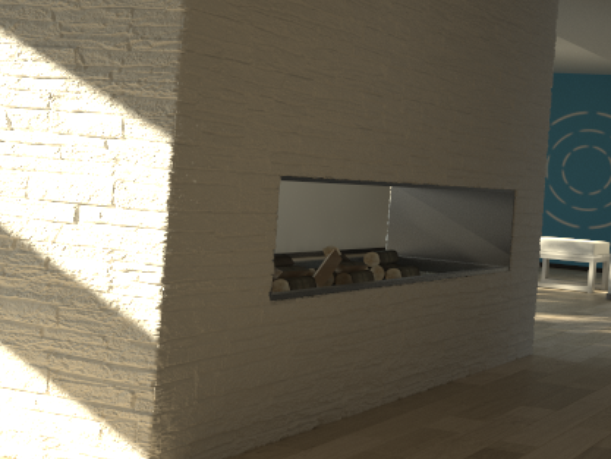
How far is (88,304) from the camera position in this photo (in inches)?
148

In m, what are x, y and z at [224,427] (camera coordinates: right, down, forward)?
(-0.24, 0.60, 4.04)

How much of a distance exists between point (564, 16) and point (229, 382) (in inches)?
179

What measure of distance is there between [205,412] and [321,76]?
1.23 meters

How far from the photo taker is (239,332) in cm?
407

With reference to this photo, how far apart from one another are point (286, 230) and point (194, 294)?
9.15 m

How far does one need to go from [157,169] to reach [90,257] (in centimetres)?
33

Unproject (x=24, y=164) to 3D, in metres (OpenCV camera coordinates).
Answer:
(-0.83, -0.19, 3.87)

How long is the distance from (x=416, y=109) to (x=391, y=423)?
4.19ft

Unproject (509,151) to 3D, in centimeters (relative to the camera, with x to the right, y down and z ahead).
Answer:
(101, -38, 639)

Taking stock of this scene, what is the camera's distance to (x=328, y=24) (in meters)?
4.45

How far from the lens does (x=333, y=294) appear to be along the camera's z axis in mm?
4684

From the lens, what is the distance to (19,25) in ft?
12.7

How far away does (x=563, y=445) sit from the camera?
4625mm

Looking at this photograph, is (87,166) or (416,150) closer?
(87,166)

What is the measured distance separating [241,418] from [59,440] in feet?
1.94

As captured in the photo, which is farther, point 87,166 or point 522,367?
point 522,367

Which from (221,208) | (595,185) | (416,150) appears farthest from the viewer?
(595,185)

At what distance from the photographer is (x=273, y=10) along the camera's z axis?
409 centimetres

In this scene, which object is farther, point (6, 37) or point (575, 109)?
point (575, 109)

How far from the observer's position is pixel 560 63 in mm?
13402

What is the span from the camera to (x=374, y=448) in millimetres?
4368

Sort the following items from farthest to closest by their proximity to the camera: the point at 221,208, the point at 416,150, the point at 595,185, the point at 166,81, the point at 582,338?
1. the point at 595,185
2. the point at 582,338
3. the point at 416,150
4. the point at 221,208
5. the point at 166,81
